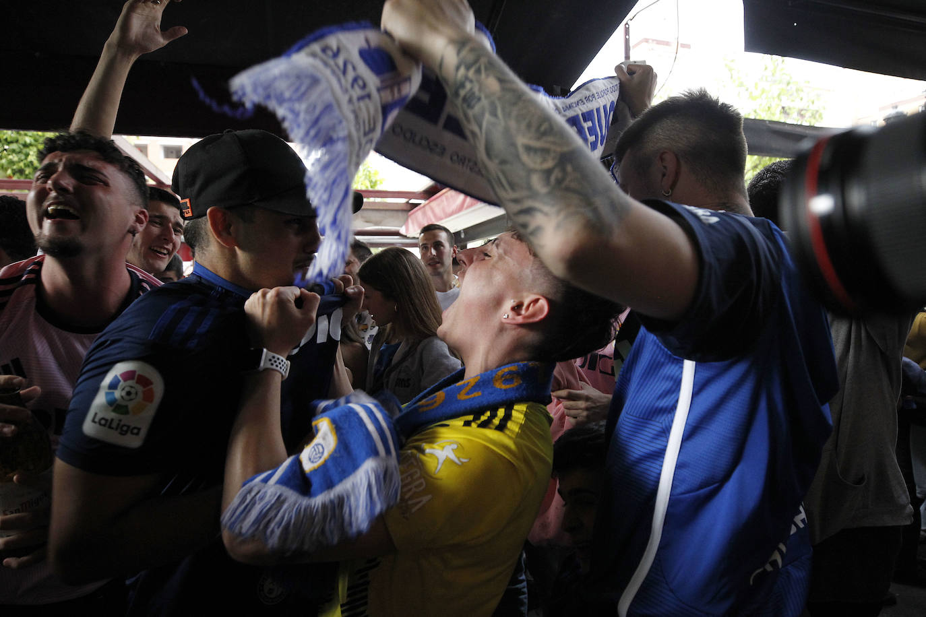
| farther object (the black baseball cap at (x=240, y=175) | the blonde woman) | The blonde woman |
